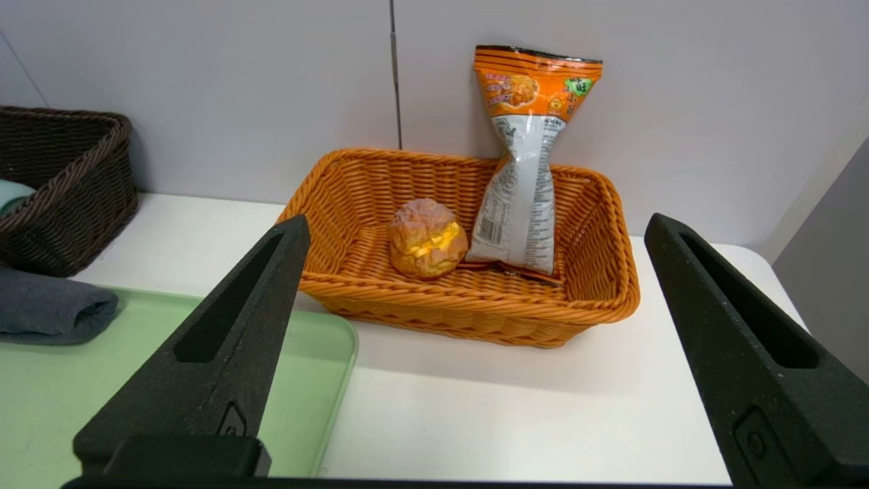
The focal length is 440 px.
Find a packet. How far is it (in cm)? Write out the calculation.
Location: (535, 83)
Edge pixels: (505, 263), (540, 52)
Span in the image = √((540 - 505)² + (263 - 52)²) = 214 px
Physical span ≈ 18.8 cm
Distance from the camera = focal length × physical span / span in the image = 440 × 18.8 / 214 = 38.7 cm
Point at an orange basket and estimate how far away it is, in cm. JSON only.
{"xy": [484, 304], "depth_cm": 31.1}
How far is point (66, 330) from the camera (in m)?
0.361
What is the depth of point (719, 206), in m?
0.463
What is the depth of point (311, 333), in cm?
39.7
